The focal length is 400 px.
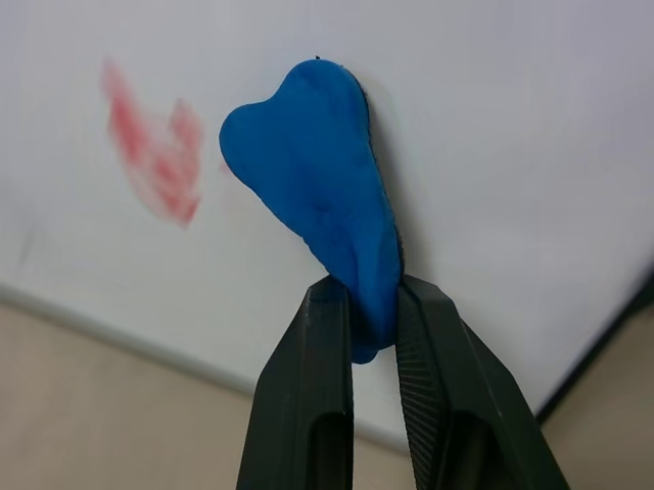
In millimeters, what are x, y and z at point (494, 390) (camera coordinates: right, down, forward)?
(28, 23, 64)

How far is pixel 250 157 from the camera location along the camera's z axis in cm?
9.7

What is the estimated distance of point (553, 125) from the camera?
9.0 centimetres

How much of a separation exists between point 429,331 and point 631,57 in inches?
2.76

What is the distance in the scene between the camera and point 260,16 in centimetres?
9.7

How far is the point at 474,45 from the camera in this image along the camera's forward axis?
8.7 cm

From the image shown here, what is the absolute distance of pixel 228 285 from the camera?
5.42 inches

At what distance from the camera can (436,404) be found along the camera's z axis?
0.063 metres

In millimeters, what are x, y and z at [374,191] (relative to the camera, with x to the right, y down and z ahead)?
(12, -12, 90)

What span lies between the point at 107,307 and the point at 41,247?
1.33 inches

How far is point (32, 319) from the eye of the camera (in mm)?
173

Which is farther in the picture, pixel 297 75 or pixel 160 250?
pixel 160 250

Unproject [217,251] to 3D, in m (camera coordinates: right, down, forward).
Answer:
(-0.034, 0.002, 0.133)

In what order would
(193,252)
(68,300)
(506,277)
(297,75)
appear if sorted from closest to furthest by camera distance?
(297,75)
(506,277)
(193,252)
(68,300)

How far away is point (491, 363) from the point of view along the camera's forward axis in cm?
6.9

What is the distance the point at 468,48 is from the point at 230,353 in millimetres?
128

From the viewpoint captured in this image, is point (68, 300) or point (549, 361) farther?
point (68, 300)

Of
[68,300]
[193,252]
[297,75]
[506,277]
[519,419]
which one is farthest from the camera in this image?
[68,300]

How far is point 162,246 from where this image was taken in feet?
0.453

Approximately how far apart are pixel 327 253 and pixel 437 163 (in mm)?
36

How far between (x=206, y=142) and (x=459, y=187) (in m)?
0.071

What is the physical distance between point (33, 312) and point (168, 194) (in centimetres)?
10.2

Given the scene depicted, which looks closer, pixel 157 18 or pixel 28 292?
pixel 157 18
